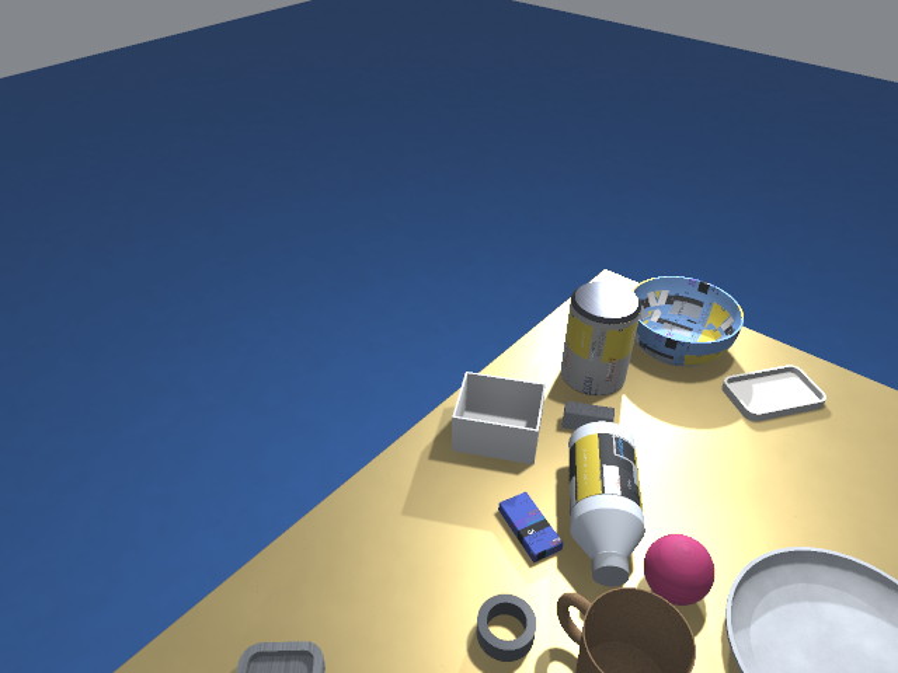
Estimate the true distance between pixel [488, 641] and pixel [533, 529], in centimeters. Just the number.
11.7
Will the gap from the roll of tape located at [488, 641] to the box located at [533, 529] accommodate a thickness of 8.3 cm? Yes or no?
no
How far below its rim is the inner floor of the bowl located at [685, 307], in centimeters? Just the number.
4.8
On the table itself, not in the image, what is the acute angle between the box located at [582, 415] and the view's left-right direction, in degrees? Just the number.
12
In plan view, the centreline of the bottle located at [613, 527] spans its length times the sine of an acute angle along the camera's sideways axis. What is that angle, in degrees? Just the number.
6
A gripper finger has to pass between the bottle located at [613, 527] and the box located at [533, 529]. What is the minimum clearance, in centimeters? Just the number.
1.0
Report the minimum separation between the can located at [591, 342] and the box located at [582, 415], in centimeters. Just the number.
3.6
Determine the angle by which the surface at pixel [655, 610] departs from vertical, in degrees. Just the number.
3
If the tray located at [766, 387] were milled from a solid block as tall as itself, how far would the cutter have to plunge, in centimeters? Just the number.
0.8
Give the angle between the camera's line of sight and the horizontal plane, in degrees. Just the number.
39
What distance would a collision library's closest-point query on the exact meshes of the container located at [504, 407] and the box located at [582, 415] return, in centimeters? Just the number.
2.2
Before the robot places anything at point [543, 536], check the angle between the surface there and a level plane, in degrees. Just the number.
0
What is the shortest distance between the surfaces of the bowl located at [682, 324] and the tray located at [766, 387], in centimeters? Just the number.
2.4
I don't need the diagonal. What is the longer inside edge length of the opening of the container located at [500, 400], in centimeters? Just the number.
8.1
